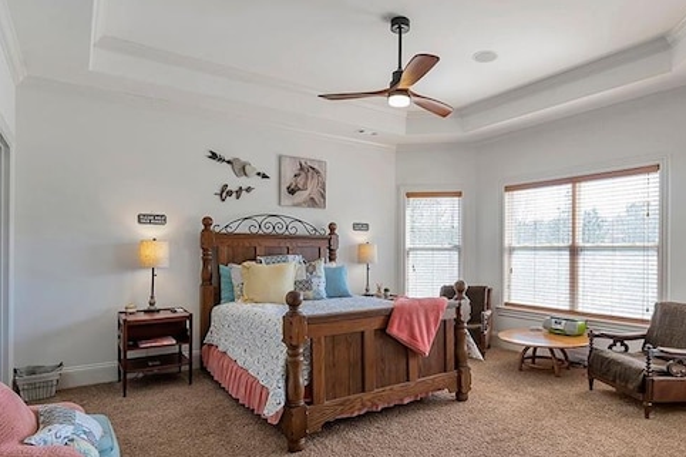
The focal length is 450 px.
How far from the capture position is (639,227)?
4.38 metres

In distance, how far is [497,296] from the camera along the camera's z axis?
576 centimetres

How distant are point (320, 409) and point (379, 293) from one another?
269 cm

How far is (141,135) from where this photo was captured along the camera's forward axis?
4702 millimetres

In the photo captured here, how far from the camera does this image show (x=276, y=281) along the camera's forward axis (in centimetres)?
438

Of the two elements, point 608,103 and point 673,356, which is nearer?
point 673,356

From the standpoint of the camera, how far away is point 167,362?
4.51 metres

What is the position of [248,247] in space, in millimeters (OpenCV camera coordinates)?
(-1018, 211, 5028)

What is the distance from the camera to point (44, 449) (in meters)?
1.71

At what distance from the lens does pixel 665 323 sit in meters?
3.69

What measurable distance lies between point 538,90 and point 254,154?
3.19m

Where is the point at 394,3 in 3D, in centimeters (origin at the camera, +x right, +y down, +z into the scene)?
(37, -157, 322)

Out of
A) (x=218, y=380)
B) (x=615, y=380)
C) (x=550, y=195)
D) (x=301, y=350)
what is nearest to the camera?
(x=301, y=350)

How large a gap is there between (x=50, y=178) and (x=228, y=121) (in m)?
1.75

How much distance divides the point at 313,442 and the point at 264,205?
117 inches

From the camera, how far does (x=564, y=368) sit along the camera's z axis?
453 centimetres

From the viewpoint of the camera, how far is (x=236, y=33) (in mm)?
3770

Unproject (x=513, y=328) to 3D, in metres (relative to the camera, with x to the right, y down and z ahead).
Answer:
(2.18, 1.28, 5.52)

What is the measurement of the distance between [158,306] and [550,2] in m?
4.34

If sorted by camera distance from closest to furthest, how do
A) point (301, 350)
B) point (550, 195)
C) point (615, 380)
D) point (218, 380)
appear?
point (301, 350) → point (615, 380) → point (218, 380) → point (550, 195)

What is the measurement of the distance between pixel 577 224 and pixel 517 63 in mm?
1990

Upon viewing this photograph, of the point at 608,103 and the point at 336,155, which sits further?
the point at 336,155

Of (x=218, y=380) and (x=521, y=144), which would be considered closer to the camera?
(x=218, y=380)
